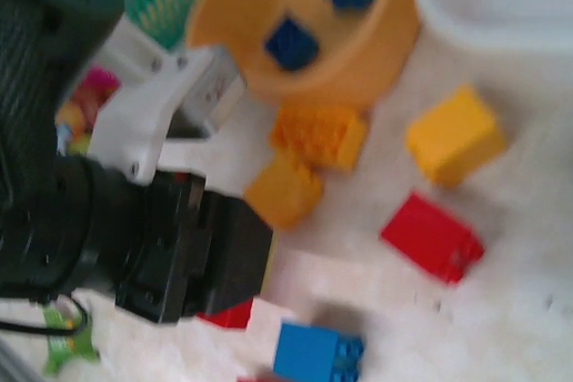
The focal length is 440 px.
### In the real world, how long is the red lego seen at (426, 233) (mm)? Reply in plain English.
End to end, the red lego seen at (426, 233) spans about 46 millimeters.

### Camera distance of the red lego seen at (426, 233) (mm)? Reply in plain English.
Looking through the camera, the red lego seen at (426, 233) is about 222 millimeters away.

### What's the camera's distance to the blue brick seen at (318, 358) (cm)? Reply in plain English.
The blue brick seen at (318, 358) has a depth from the camera of 24.0 centimeters.

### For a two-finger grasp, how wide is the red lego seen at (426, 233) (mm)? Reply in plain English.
The red lego seen at (426, 233) is approximately 28 millimeters in width.

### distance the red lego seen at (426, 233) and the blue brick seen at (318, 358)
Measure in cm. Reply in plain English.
The segment joining the red lego seen at (426, 233) and the blue brick seen at (318, 358) has a length of 8.8 centimeters.

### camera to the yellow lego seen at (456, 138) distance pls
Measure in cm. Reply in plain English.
The distance between the lens and the yellow lego seen at (456, 138) is 22.3 centimeters.

